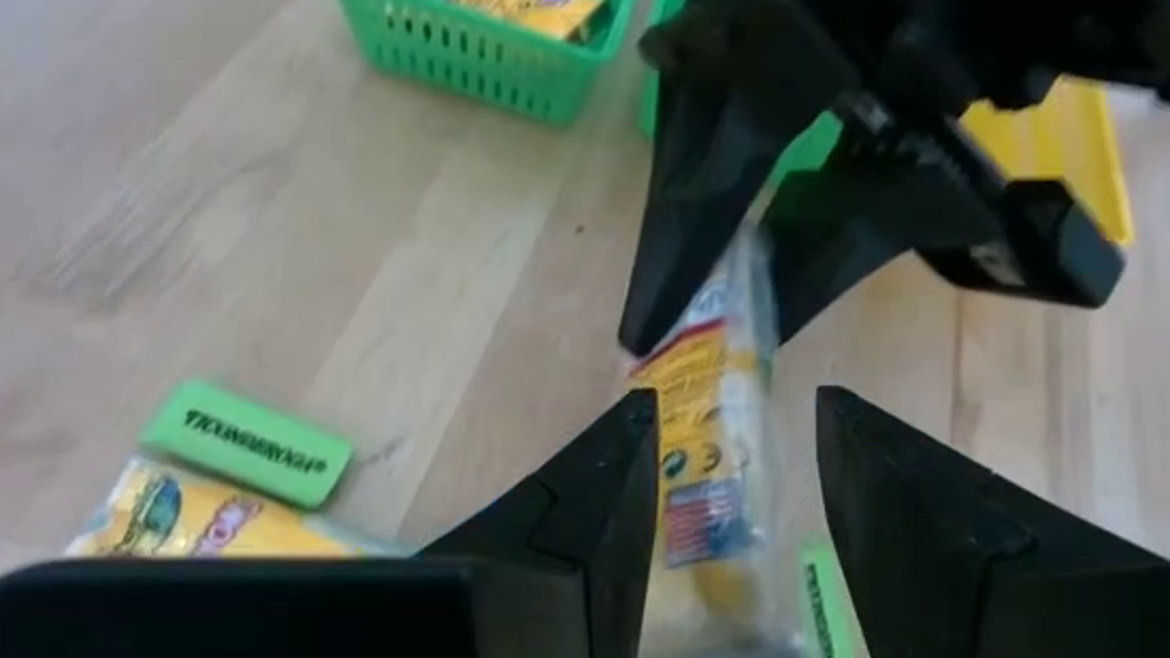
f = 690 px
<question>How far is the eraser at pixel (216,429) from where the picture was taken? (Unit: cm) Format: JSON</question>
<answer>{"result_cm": 20.5}</answer>
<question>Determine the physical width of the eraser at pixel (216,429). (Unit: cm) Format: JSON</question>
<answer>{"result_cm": 2.3}</answer>
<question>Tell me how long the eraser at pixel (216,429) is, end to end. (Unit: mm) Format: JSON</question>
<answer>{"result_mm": 56}</answer>
